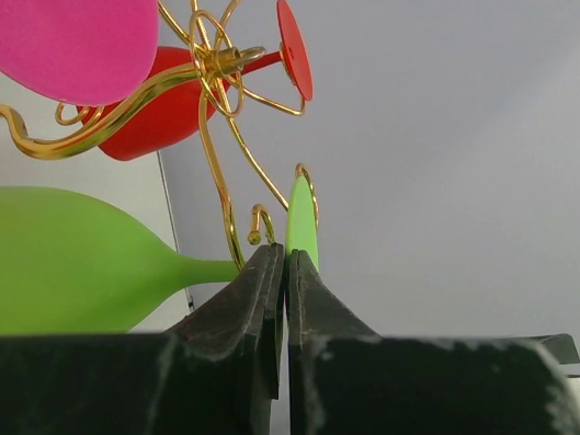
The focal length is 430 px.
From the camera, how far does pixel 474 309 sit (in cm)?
79.3

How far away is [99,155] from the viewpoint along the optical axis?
0.613 meters

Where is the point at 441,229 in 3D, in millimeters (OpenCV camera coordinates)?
(278, 22, 780)

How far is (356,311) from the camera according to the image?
83.5cm

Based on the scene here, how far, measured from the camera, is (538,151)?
28.62 inches

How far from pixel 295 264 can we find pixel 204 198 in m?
0.742

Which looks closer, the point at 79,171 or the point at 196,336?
the point at 196,336

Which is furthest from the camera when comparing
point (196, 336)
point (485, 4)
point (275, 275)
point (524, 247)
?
point (524, 247)

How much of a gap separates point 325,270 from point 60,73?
74.8 cm

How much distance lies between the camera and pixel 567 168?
72.2 centimetres

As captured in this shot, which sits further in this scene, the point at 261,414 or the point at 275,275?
the point at 275,275

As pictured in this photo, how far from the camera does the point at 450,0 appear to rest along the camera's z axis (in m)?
0.711

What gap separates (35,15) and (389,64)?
72.3cm

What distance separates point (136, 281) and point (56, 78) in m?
0.088

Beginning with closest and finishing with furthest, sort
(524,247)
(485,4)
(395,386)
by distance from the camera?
(395,386), (485,4), (524,247)

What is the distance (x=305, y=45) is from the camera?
0.772 metres

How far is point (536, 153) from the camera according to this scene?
2.390ft

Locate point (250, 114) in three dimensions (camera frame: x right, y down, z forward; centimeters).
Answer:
(-7.4, -19.5, 81.2)

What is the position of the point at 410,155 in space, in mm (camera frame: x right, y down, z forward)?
(219, -113, 768)

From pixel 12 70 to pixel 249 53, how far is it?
143 millimetres

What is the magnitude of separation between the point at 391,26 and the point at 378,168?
24.9 centimetres

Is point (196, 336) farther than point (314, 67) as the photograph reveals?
No

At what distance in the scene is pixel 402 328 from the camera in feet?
2.703
